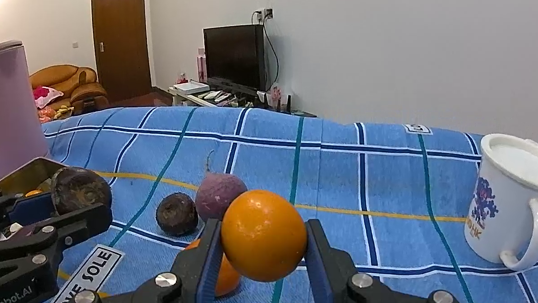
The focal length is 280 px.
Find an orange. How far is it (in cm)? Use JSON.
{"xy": [264, 236], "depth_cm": 9.9}
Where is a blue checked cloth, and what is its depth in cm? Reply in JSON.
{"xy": [389, 194], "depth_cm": 27.7}
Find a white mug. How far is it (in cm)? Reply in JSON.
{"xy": [494, 232], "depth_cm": 17.1}
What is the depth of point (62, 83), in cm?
298.2
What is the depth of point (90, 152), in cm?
37.2
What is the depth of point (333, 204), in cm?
27.8
